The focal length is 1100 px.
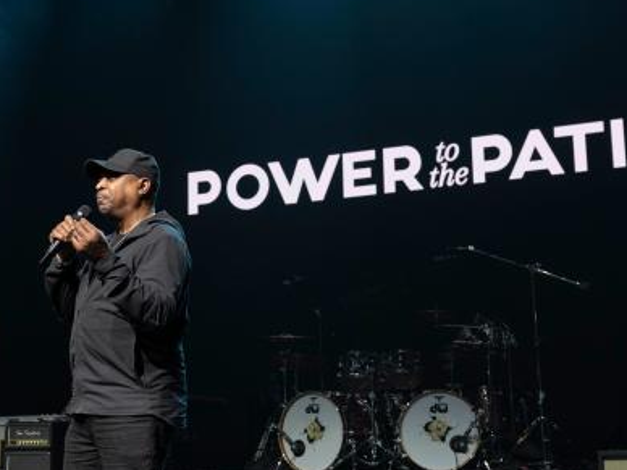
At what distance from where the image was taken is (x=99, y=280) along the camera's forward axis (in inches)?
118

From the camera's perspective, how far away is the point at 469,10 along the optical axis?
8151mm

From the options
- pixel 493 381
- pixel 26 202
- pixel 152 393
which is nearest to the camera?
pixel 152 393

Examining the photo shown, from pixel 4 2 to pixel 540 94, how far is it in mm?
4735

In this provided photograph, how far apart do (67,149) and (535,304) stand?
13.1ft

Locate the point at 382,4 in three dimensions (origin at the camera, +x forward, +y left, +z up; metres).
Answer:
(8.46, -0.52, 1.76)

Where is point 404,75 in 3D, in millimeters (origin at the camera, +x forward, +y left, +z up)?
(8282, -681, 1195)

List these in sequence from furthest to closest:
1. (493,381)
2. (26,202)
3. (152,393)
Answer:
(26,202) > (493,381) > (152,393)

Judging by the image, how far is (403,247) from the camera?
8.13 m

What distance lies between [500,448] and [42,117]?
181 inches

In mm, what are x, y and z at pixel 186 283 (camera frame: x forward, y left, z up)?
(3078, 356, -136)

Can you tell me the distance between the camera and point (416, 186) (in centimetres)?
811

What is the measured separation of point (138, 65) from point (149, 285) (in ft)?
20.8

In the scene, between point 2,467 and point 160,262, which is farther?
point 2,467

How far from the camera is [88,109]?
906 centimetres

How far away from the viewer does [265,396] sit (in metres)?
8.33

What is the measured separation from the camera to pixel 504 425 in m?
7.50

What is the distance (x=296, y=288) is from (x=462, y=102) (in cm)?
187

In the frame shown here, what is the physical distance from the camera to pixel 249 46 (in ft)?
28.9

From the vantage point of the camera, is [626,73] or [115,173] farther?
[626,73]

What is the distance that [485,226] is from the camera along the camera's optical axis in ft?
26.0

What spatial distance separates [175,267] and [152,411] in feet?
1.31
